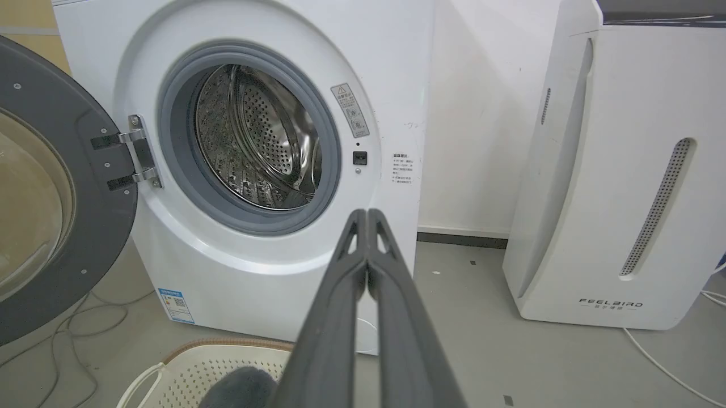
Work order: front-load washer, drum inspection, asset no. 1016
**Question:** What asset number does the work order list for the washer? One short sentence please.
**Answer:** The work order lists asset no. 1016.

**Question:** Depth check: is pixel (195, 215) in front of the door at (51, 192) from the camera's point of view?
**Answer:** no

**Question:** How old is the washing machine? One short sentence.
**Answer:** I can't tell its age from the photo.

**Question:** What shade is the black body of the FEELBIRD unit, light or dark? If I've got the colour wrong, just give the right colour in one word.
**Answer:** White

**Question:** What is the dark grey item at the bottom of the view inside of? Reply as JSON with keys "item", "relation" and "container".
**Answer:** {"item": "dark grey item", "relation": "in", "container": "cream basket"}

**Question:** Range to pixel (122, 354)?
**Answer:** 65.6 centimetres

